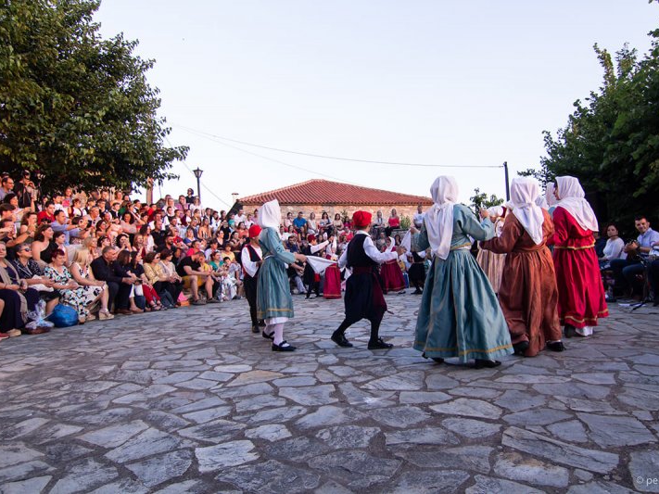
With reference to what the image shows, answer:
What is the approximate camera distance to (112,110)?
55.2 feet

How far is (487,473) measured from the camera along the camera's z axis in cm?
278

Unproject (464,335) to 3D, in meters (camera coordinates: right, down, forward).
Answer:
(1.33, 0.87, 5.05)

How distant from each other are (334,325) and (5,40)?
9.69m

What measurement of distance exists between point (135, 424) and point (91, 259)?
8161 millimetres

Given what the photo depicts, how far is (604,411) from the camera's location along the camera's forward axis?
12.0ft

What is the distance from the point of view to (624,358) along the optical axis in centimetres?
521

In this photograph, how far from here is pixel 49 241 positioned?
1037 cm

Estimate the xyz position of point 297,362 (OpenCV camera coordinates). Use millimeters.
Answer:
(-362, 1295, 5755)

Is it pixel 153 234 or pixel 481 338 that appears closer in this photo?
pixel 481 338

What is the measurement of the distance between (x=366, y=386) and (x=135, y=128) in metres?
15.6

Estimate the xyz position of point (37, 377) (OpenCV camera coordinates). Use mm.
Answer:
(-3166, 1418, 5626)

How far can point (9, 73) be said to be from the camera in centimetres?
1136

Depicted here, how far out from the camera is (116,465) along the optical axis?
314 cm

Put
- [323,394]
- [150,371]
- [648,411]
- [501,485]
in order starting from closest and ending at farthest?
1. [501,485]
2. [648,411]
3. [323,394]
4. [150,371]

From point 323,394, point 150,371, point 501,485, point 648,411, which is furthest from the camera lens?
point 150,371

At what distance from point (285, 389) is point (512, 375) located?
2076 mm

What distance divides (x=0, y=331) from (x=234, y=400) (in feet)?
20.6

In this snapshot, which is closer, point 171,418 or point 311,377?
point 171,418

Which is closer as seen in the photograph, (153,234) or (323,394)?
(323,394)

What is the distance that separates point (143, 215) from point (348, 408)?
13103 millimetres

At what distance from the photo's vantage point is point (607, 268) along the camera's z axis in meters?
10.6

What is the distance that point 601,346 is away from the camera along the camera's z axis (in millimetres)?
5868
